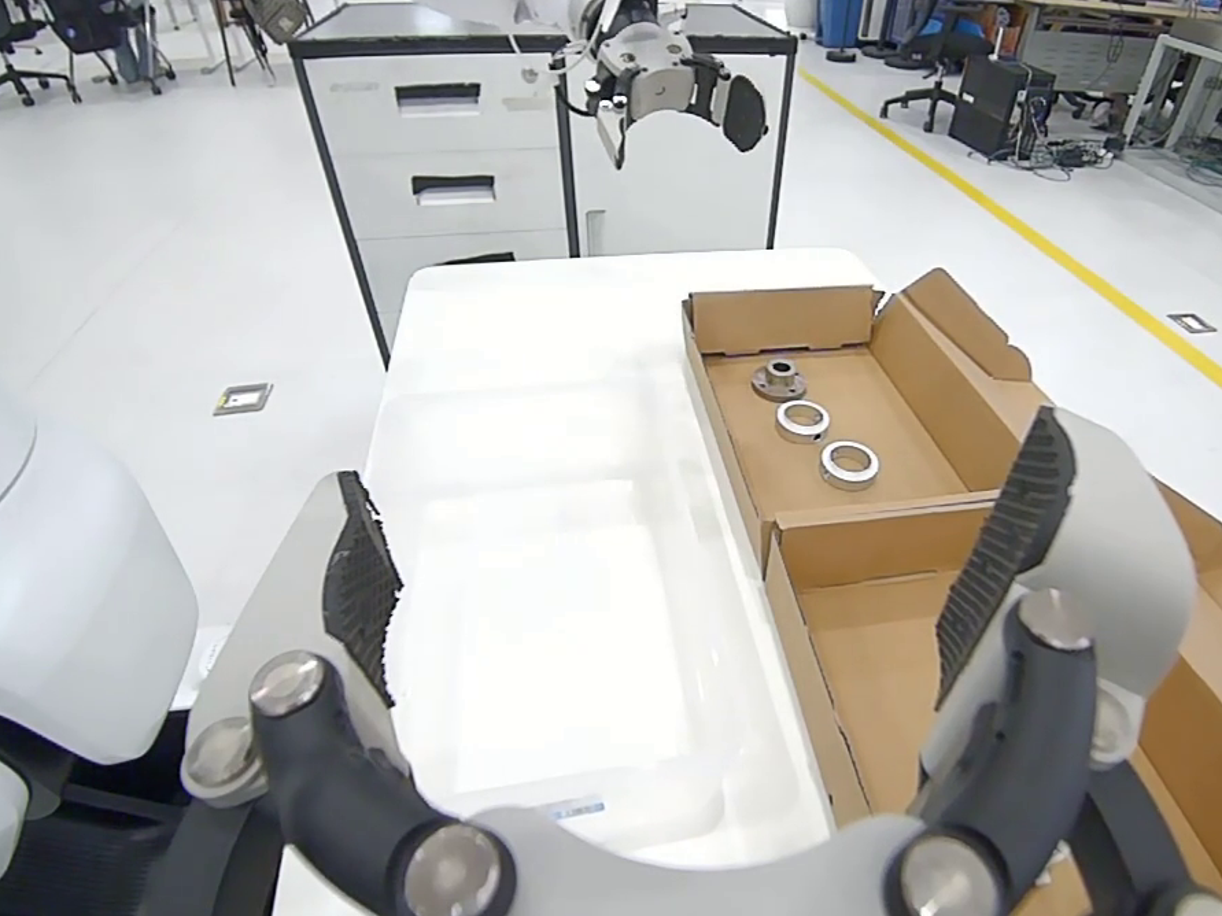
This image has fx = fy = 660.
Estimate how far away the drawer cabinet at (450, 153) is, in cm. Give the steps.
True size ≈ 36.5 cm
Edge pixels: (331, 190), (555, 122)
Size in the image = √((555 − 331)² + (190 − 122)²) = 234 px
Depth = focal length × true size ÷ size in the image = 660 × 36.5 ÷ 234 = 102.9 cm
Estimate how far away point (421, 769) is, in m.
0.37
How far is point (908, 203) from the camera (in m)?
3.00
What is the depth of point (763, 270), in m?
0.87
